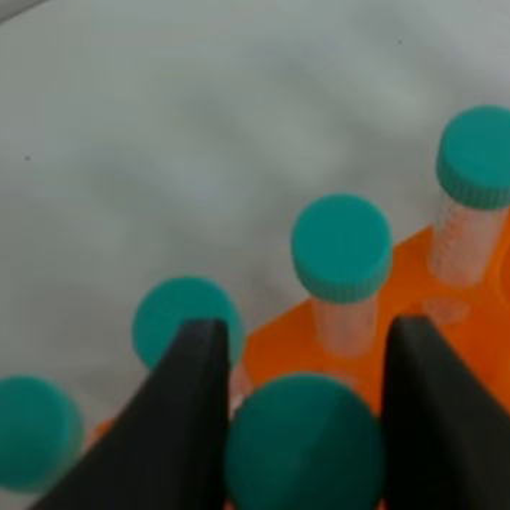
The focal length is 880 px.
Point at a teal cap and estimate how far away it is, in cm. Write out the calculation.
Location: (303, 445)
Opposite edges: (226, 441), (381, 441)
Apparent size = 381 - 226 = 155 px
True size ≈ 1.8 cm
Distance from the camera = focal length × true size / apparent size = 880 × 1.8 / 155 = 10.2 cm
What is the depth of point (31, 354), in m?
0.315
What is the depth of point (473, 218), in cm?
21.5
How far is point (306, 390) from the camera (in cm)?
10.8
